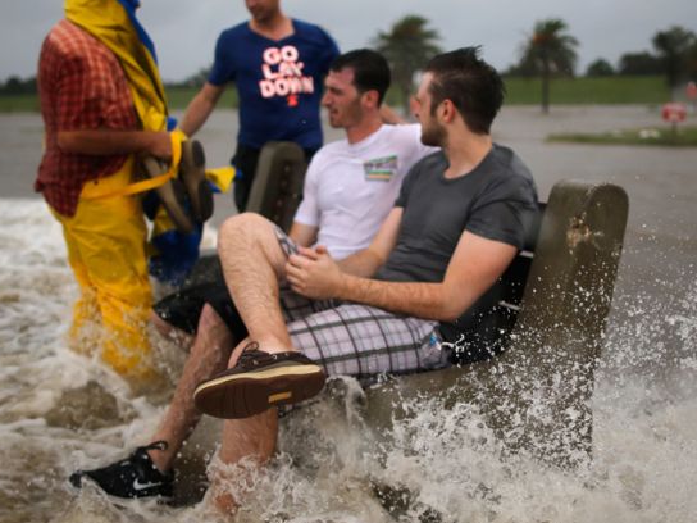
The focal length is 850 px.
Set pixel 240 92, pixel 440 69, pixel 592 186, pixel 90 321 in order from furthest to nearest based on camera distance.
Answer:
1. pixel 240 92
2. pixel 90 321
3. pixel 440 69
4. pixel 592 186

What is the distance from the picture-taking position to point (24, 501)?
328cm

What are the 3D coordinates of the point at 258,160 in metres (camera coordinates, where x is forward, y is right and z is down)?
(5.40, -0.57, -0.64)

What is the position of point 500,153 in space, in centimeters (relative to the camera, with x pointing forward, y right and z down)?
(302, 53, -38)

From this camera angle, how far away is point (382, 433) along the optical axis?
9.17 ft

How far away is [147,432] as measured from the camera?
12.9 feet

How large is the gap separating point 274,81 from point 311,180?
5.43 feet

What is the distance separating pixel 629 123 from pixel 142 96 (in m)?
29.8

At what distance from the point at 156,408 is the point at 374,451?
5.90 ft

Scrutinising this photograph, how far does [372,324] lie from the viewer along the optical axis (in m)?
2.90

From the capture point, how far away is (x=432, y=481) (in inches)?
109

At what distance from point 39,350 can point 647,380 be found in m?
3.72

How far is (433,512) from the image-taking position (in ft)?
9.16

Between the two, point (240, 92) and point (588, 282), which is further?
point (240, 92)

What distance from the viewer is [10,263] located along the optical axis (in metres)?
8.41

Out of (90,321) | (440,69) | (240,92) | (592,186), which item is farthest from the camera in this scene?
(240,92)

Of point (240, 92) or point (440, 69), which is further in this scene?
point (240, 92)

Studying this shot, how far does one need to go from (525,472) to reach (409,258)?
2.76 ft

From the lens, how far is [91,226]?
436cm

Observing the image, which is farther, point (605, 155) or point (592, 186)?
point (605, 155)

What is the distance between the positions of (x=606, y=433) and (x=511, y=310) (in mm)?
634

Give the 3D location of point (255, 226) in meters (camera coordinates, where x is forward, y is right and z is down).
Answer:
(3.13, -0.34, -0.13)

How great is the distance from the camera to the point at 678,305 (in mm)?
3502
